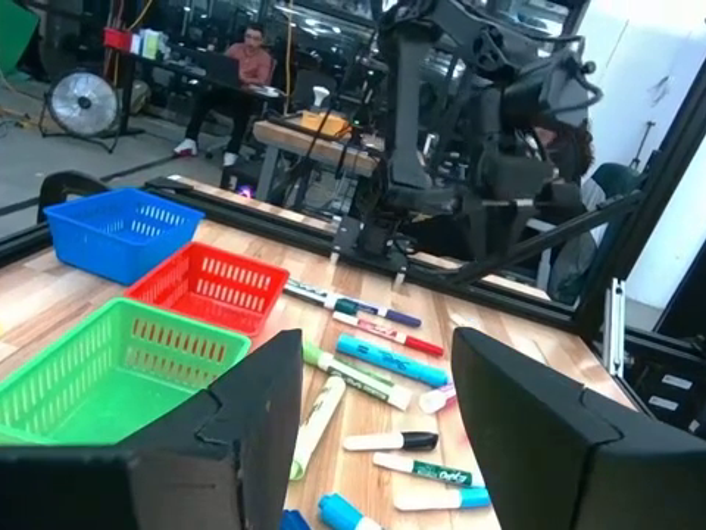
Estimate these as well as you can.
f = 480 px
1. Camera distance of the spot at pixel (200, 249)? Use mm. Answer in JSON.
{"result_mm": 519}
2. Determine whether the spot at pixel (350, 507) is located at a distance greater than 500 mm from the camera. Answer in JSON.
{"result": false}
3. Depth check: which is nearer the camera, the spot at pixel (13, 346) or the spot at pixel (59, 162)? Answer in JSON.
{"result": "spot at pixel (13, 346)"}
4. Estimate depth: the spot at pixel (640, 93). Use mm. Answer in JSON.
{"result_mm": 3925}
